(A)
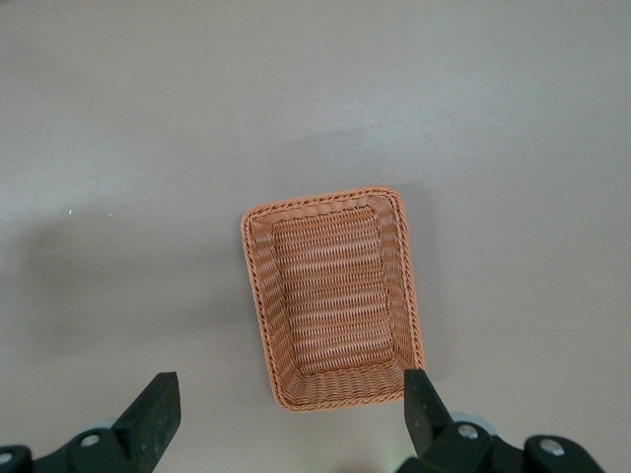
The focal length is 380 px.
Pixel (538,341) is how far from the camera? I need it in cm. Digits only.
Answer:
63.8
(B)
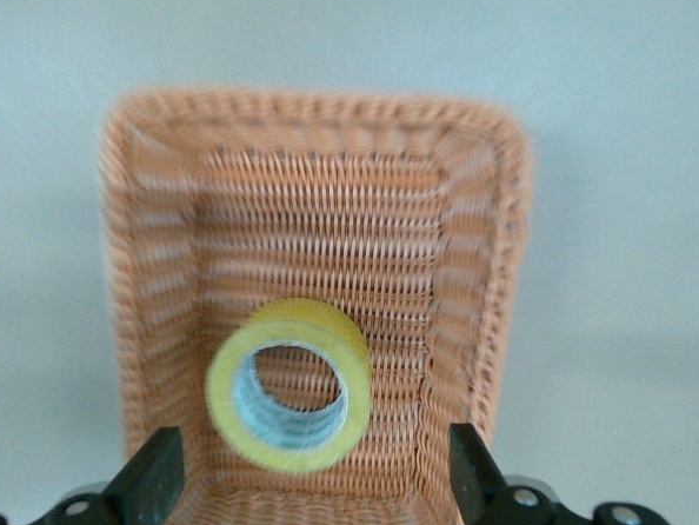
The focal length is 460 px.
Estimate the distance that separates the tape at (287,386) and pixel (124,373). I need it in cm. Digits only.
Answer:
11.8
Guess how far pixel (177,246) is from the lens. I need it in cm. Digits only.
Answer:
31.3
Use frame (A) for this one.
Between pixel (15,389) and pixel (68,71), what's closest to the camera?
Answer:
pixel (68,71)
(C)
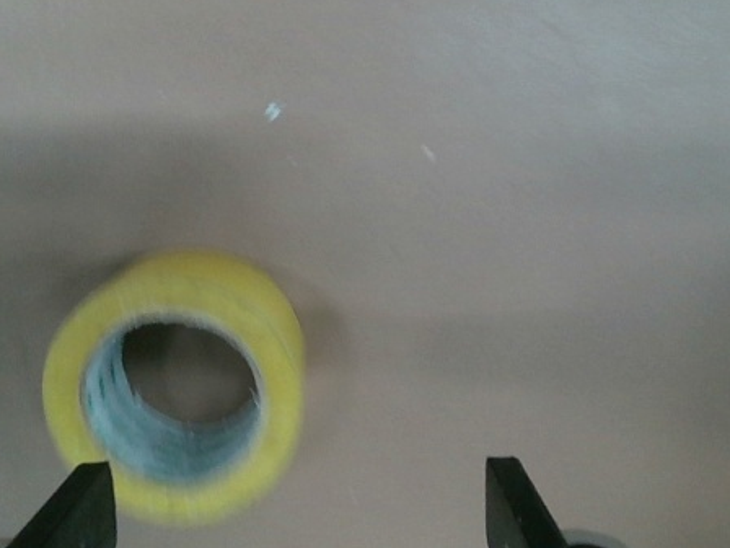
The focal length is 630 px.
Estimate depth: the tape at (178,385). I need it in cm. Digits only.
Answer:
30.5
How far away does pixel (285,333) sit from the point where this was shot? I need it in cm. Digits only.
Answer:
27.3
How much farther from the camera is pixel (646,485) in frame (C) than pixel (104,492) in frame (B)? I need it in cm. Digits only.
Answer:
22.2
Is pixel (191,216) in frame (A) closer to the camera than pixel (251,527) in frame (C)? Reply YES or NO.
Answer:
NO.
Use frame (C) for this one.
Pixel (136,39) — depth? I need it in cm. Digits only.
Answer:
26.4
